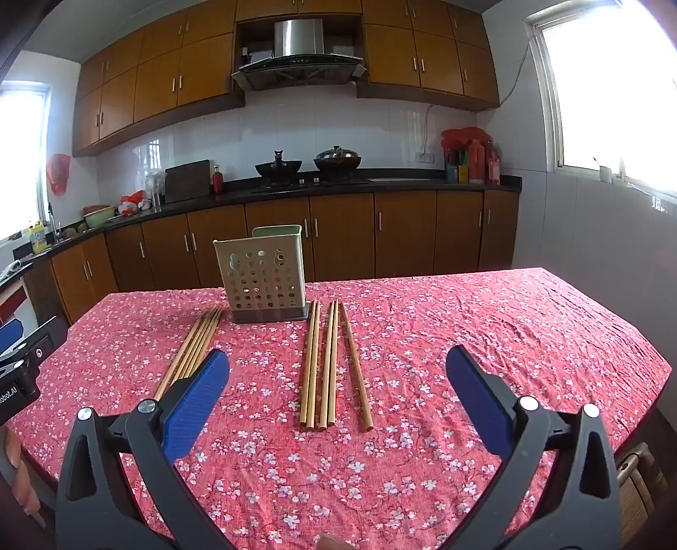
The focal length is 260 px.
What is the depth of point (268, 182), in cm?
163.3
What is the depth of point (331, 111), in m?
1.74
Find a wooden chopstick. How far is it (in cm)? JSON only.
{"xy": [351, 340], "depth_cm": 35.2}
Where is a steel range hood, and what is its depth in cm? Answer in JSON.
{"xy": [299, 61], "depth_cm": 121.1}
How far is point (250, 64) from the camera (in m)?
1.16
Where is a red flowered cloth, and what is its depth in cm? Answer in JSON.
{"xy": [273, 484], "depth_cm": 16.4}
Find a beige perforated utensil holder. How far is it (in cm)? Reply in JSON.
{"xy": [262, 268], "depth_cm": 37.6}
